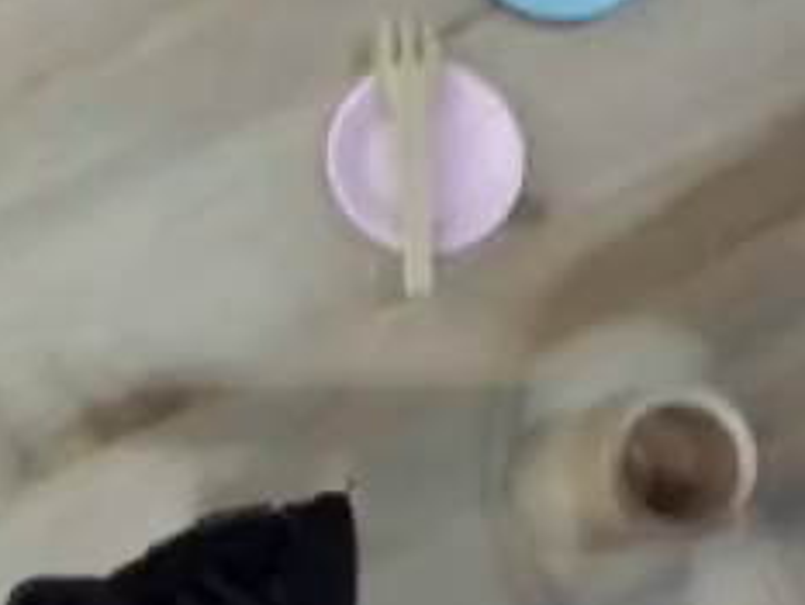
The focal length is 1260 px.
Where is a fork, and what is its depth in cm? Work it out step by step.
Position in the image: (412, 60)
Edge pixels: (407, 19), (407, 292)
Size in the image = 292 − 19 = 273 px
Physical size ≈ 11.5 cm
Distance from the camera = focal length × physical size ÷ size in the image = 1260 × 11.5 ÷ 273 = 53.1 cm
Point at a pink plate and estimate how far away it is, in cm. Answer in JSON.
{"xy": [481, 140], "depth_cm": 50.6}
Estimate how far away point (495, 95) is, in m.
0.513
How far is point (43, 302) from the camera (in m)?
0.494
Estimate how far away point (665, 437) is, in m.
0.485
